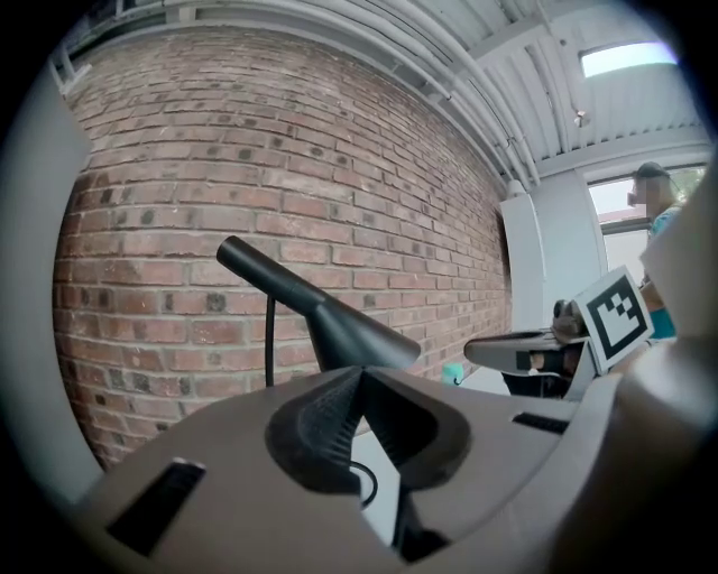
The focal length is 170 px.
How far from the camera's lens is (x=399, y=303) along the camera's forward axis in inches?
20.68

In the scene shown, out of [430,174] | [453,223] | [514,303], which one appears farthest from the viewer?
[514,303]

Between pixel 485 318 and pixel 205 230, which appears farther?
pixel 485 318

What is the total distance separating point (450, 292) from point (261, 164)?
797 mm

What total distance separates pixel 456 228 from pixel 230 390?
1.028 meters

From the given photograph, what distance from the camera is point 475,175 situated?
103.6 centimetres

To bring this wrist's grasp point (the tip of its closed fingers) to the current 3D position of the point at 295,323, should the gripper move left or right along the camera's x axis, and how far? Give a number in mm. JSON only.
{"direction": "left", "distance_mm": 152}

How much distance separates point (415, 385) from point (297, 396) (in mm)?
59

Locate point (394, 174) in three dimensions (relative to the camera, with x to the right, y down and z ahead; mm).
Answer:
(125, -413, 547)

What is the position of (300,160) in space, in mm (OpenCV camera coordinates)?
(-159, -333, 373)

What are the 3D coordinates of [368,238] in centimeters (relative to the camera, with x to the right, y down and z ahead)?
(2.4, -14.0, 47.4)

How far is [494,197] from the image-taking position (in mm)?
1264

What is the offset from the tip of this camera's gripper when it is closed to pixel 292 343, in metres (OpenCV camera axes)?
(-0.159, 0.074, 0.242)

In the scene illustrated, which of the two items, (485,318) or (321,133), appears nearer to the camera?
(321,133)

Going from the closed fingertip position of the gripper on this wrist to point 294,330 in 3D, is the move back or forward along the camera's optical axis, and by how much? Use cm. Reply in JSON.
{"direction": "forward", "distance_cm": 24.7}

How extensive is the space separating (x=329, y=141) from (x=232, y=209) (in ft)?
1.144

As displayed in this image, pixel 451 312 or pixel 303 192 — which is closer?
pixel 303 192

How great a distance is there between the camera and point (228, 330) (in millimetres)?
287

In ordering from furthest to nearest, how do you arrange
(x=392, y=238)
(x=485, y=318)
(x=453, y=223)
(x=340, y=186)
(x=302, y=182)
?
(x=485, y=318) > (x=453, y=223) > (x=392, y=238) > (x=340, y=186) > (x=302, y=182)

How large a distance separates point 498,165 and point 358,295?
2.495 metres

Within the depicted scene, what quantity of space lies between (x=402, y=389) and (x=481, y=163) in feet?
6.859

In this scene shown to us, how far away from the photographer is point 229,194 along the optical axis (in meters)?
0.290

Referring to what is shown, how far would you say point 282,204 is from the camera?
353mm

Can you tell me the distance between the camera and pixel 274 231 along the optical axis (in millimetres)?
344

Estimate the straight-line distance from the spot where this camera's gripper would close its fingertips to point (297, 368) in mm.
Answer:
317

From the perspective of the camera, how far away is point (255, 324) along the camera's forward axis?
0.317 m

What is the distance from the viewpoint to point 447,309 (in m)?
0.668
